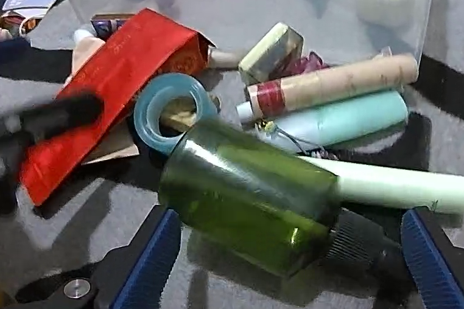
In image terms, which way, right or left, should the gripper shift to go from the teal tape roll over to the green bottle @ (263, 202)?
right
If the green bottle @ (263, 202) and the teal tape roll were swept rightward together in the camera's view, which of the teal tape roll or the green bottle @ (263, 202) would be at the back, liable to be bumped from behind?
the teal tape roll
If someone said the green bottle @ (263, 202) is farther from the camera than the teal tape roll, would they be right or wrong?
wrong
If an ultrasonic sensor beside the lens pinged both, which echo would return last: the green bottle @ (263, 202) or the teal tape roll?
the teal tape roll
If your eyes travel down the frame, which of the green bottle @ (263, 202) or the teal tape roll is the final one they meet?
the green bottle
